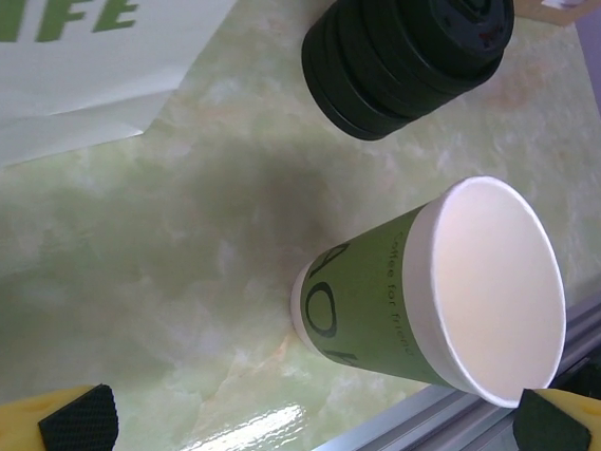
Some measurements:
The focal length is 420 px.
Q: To make the centring error on the cup worse, should the camera be rotated left or right?
A: left
Q: Compared with panning left, does panning the camera right carry less or more chance of the cup blocking the middle of the view?
A: more
